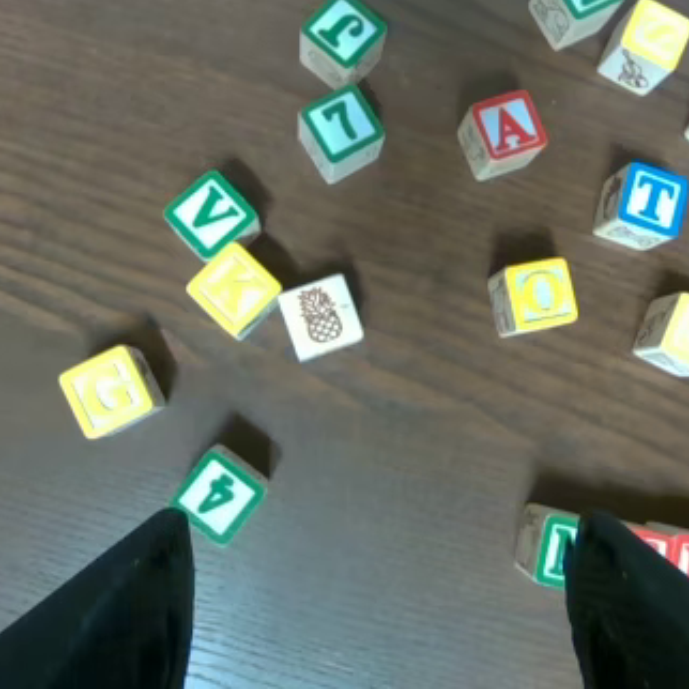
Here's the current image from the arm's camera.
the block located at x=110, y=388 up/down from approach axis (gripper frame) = Down 8.6 centimetres.
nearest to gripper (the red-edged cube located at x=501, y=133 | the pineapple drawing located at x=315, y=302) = The pineapple drawing.
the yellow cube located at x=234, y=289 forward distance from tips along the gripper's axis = 20.1 centimetres.
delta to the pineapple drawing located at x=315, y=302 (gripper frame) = Left 2.5 centimetres; down 6.0 centimetres; forward 20.0 centimetres.
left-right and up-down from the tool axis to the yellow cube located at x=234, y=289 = Left 6.0 centimetres; down 5.4 centimetres.
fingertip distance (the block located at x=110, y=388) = 22.1 centimetres.
